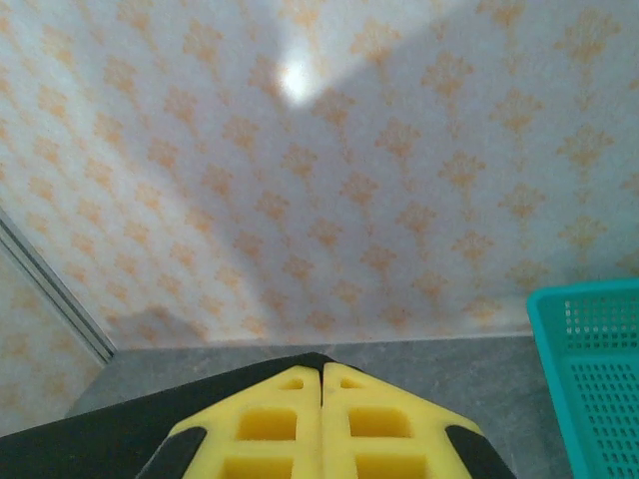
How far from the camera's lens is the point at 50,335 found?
2.752 feet

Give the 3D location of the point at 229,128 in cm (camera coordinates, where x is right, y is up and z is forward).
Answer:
(-13.6, 15.5, 56.0)

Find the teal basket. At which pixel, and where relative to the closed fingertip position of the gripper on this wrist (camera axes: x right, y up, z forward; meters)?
(589, 379), offset (0.351, -0.155, 0.418)

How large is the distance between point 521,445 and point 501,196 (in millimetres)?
315

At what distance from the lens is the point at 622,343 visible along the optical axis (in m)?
0.530

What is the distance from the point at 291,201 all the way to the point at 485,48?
0.327m

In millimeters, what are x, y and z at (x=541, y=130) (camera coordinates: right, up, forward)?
(263, 128, 467)

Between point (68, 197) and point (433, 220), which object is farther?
point (68, 197)

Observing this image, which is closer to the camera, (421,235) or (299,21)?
(299,21)

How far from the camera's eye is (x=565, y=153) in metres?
0.475

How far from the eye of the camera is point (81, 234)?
0.755 m

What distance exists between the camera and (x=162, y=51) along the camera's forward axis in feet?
1.698

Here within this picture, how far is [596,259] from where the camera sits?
54.1cm

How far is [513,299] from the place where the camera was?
0.607 meters

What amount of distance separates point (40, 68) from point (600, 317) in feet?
2.864

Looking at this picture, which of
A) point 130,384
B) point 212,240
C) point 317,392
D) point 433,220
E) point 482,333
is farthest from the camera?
point 130,384

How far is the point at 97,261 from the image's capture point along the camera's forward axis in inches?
31.06

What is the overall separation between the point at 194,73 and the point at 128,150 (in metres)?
0.186
